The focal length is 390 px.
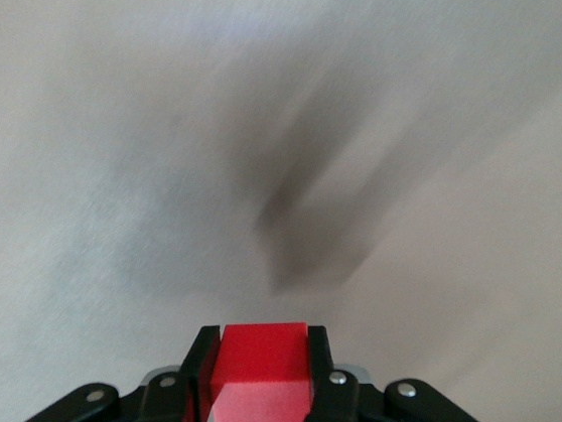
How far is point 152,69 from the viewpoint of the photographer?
15.9 centimetres

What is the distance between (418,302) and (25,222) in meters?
0.206

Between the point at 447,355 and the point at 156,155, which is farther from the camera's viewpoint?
the point at 447,355

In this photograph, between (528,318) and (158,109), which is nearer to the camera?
(158,109)

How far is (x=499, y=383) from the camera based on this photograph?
0.252 m

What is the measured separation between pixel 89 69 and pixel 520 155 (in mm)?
197

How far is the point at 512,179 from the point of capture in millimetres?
189

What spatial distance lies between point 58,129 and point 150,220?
0.181ft

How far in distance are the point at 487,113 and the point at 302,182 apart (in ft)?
0.295

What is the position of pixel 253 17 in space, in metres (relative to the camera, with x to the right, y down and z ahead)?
(-0.011, -0.077, 0.152)

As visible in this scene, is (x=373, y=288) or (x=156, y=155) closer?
(x=156, y=155)

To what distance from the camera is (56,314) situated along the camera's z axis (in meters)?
0.209

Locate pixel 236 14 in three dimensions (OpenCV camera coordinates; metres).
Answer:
(-0.018, -0.077, 0.152)

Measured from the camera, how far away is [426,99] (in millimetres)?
170

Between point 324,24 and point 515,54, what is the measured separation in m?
0.084

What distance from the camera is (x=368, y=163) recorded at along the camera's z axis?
182mm

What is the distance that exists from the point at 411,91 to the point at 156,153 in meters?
0.116

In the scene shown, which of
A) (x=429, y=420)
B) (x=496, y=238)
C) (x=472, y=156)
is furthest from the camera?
(x=496, y=238)

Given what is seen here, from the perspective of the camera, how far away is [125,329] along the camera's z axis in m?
0.216

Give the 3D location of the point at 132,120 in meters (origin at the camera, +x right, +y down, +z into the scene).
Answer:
(-0.064, -0.039, 0.167)

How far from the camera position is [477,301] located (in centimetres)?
22.1

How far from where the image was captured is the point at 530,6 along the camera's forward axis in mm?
155

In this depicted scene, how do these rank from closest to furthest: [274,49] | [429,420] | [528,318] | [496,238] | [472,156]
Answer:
[429,420] → [274,49] → [472,156] → [496,238] → [528,318]
